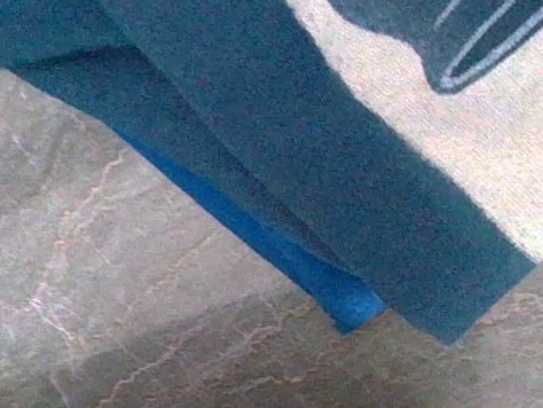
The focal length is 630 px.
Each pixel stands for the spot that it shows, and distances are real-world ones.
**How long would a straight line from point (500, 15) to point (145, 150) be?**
Looks like 0.097 m.

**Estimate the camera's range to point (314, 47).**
0.134 m, roughly.

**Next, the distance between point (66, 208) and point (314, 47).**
~0.098 m

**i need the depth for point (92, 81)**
Depth: 0.161 m.

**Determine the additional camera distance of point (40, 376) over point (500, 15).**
Roughly 0.078 m.

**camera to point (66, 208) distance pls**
0.192 m.

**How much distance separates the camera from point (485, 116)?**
About 0.125 m from the camera.

